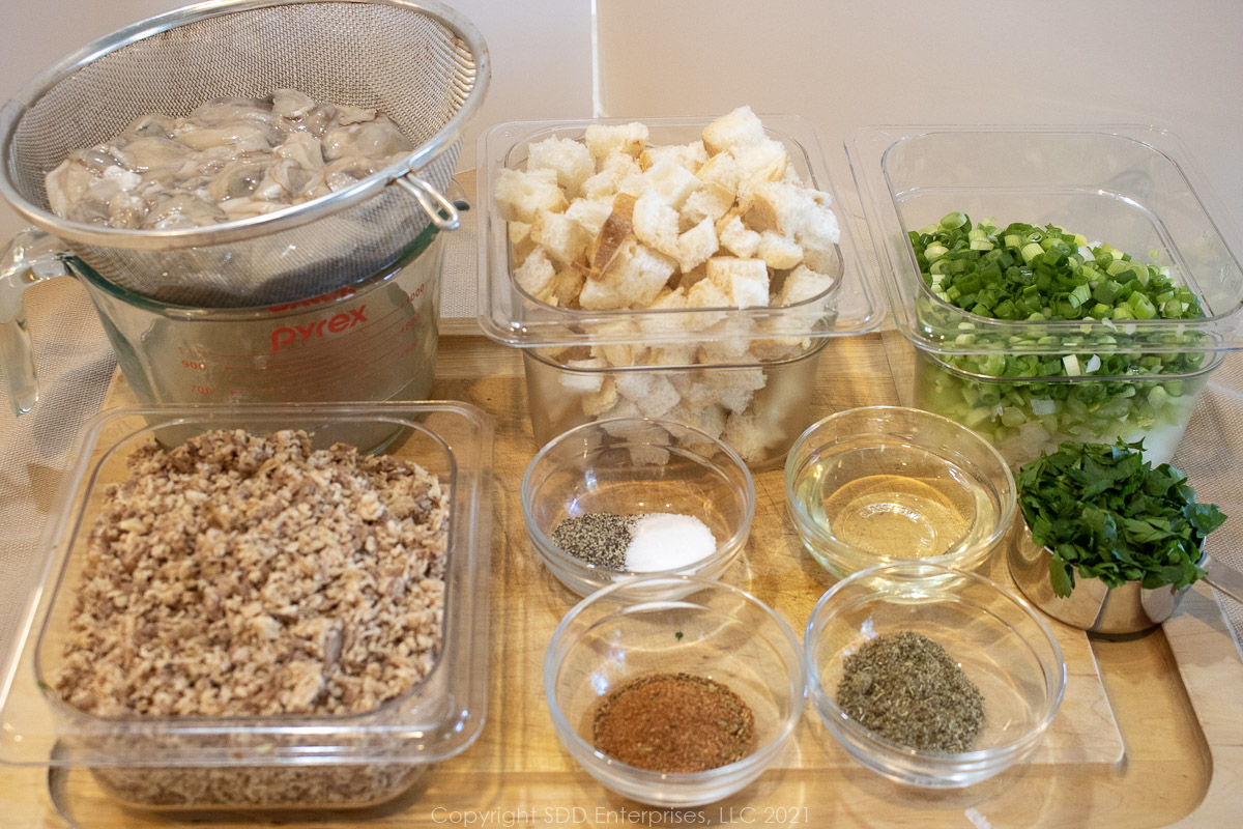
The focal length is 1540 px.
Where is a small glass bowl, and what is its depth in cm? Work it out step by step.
Location: (672, 646)
Opposite edges: (543, 670), (804, 683)
Size in the image = sqrt((804 - 543)^2 + (683 - 670)^2) = 261 px
True size ≈ 9.8 cm
Depth = focal length * true size / size in the image = 1540 * 9.8 / 261 = 57.8 cm
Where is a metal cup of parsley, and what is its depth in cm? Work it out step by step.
Location: (1107, 536)
Opposite edges: (1023, 513), (1219, 566)
Size in the image = sqrt((1219 - 1023)^2 + (566 - 513)^2) = 203 px
True size ≈ 7.7 cm
Depth = focal length * true size / size in the image = 1540 * 7.7 / 203 = 58.4 cm
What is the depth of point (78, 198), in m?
0.592
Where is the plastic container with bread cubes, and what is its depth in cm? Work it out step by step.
Location: (671, 346)
Opposite edges: (481, 275), (872, 327)
Size in the image = sqrt((872 - 481)^2 + (327 - 275)^2) = 394 px
True size ≈ 15.7 cm
Depth = focal length * true size / size in the image = 1540 * 15.7 / 394 = 61.4 cm
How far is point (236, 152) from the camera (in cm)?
62.0
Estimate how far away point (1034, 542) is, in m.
0.591
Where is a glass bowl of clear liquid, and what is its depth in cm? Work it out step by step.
Location: (897, 491)
Opposite edges: (785, 481), (1012, 501)
Size in the image = sqrt((1012 - 785)^2 + (501 - 481)^2) = 228 px
True size ≈ 9.5 cm
Depth = focal length * true size / size in the image = 1540 * 9.5 / 228 = 64.2 cm
